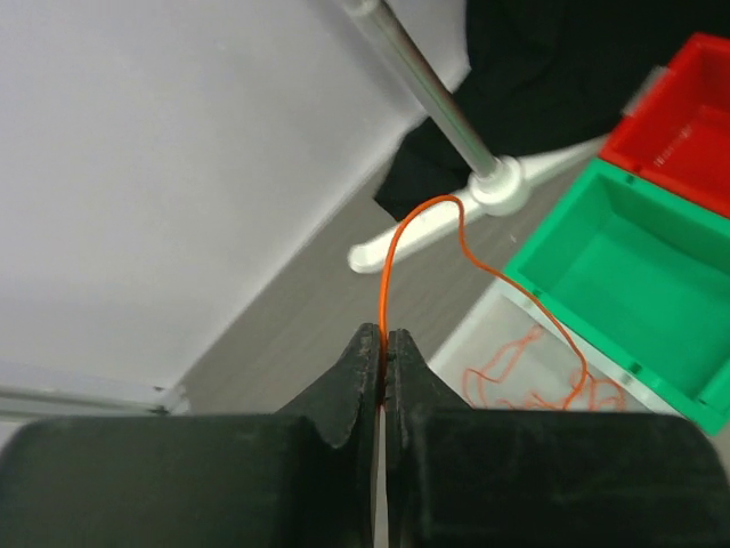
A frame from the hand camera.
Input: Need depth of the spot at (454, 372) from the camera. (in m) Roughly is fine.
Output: 0.42m.
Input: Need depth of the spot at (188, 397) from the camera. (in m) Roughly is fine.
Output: 0.70m.
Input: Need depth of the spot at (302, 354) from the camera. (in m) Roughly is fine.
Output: 0.60m.
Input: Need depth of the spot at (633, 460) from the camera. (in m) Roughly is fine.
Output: 0.03m.
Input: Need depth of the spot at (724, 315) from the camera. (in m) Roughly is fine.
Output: 0.36m.
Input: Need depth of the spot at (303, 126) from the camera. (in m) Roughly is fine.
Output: 0.57m.
